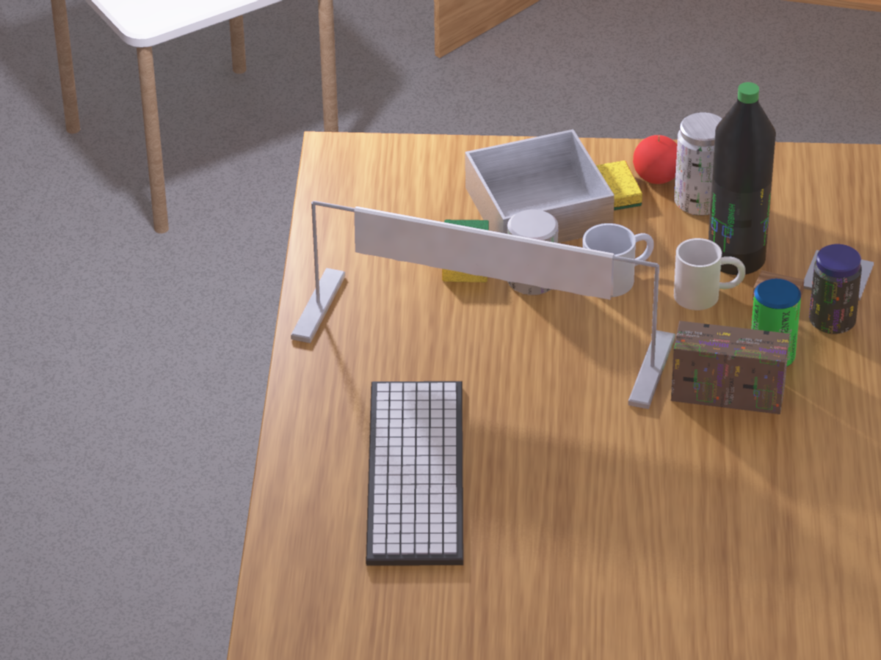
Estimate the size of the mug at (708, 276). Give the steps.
Real size ≈ 9.8 cm
Edge pixels: (707, 308), (711, 241)
Size in the image = sqrt((711 - 707)^2 + (308 - 241)^2) = 67 px
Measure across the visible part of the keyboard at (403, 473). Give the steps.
Real size ≈ 12.9 cm
Edge pixels: (368, 473), (462, 473)
Size in the image = 462 - 368 = 94 px
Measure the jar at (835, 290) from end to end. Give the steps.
Real size ≈ 13.1 cm
Edge pixels: (831, 333), (840, 244)
Size in the image = sqrt((840 - 831)^2 + (333 - 244)^2) = 89 px
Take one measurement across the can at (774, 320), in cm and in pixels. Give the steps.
Real size ≈ 6.5 cm
Edge pixels: (752, 319), (798, 323)
Size in the image = sqrt((798 - 752)^2 + (323 - 319)^2) = 46 px
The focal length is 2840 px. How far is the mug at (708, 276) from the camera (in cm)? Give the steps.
Distance = focal length * real size / size in the image = 2840 * 9.8 / 67 = 415.4 cm
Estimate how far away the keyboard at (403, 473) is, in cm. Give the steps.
Distance = focal length * real size / size in the image = 2840 * 12.9 / 94 = 389.7 cm
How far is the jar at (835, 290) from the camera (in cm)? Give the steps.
Distance = focal length * real size / size in the image = 2840 * 13.1 / 89 = 418.0 cm
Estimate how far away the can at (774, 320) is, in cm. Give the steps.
Distance = focal length * real size / size in the image = 2840 * 6.5 / 46 = 401.3 cm
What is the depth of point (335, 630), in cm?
369.7
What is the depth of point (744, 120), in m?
4.078
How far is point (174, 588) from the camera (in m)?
4.720
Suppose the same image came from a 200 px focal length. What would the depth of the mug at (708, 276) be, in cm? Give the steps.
Distance = focal length * real size / size in the image = 200 * 9.8 / 67 = 29.3 cm
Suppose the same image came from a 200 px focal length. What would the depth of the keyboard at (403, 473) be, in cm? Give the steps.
Distance = focal length * real size / size in the image = 200 * 12.9 / 94 = 27.4 cm
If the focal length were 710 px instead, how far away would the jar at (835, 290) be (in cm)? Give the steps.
Distance = focal length * real size / size in the image = 710 * 13.1 / 89 = 104.5 cm
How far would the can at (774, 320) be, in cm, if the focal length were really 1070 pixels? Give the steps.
Distance = focal length * real size / size in the image = 1070 * 6.5 / 46 = 151.2 cm
